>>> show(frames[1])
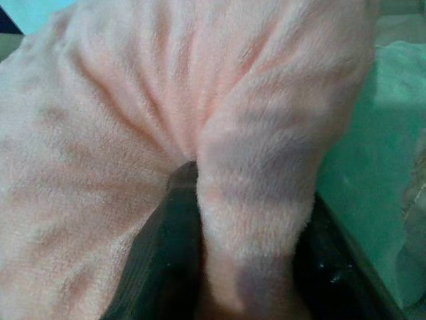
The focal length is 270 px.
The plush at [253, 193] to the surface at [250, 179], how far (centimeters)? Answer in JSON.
{"estimate_cm": 0.3}
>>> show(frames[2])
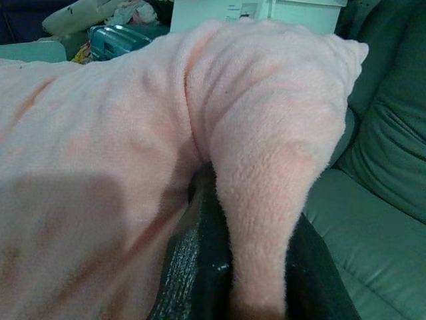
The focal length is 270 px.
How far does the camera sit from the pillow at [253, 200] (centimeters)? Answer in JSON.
{"estimate_cm": 5.9}
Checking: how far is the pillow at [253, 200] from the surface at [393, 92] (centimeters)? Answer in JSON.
{"estimate_cm": 84.9}
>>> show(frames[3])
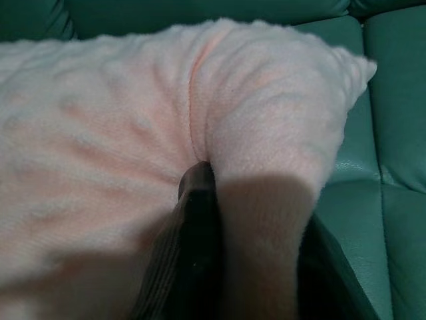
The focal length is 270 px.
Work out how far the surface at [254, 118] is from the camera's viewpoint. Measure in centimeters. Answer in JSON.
{"estimate_cm": 7.3}
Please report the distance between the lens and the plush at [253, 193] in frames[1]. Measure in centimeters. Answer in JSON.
{"estimate_cm": 6.0}
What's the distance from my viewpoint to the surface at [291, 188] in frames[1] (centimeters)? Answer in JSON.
{"estimate_cm": 6.2}
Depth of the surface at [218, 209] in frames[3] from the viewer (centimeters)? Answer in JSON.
{"estimate_cm": 6.6}
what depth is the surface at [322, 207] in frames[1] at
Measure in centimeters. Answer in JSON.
{"estimate_cm": 6.5}
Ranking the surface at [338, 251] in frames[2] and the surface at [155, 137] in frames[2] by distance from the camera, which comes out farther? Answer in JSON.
{"estimate": "surface at [338, 251] in frames[2]"}
